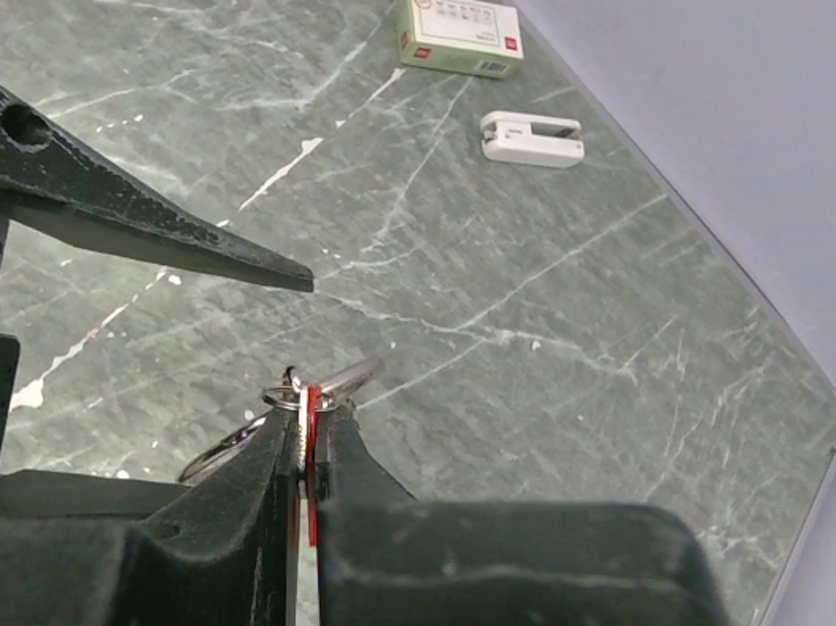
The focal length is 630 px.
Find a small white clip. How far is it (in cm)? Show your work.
Pixel: (520, 139)
Edges: (529, 163), (535, 115)
Span in pixels = sqrt((535 - 529)^2 + (163 - 115)^2) = 48 px
Actual span ≈ 4.3 cm
Depth = focal length * actual span / span in pixels = 630 * 4.3 / 48 = 56.4 cm
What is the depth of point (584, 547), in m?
0.033
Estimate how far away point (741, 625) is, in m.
0.576
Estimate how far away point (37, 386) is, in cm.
40.8
